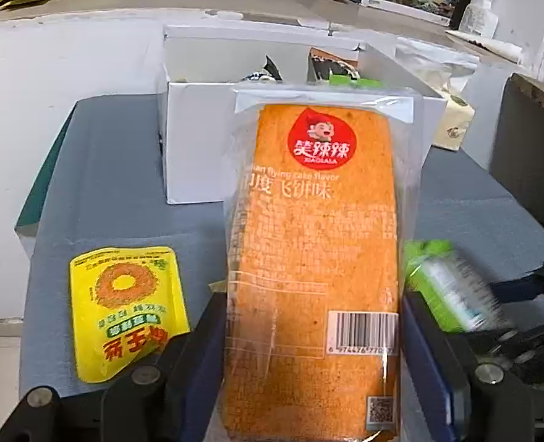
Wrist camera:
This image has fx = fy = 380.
The estimated depth of the spot at (x=473, y=1) from the camera is 777 millimeters.
The vector from the spot at (x=287, y=389) to the spot at (x=190, y=101) has a length of 243 millimeters.
The spot at (x=251, y=129) is at a depth of 135 millimeters.
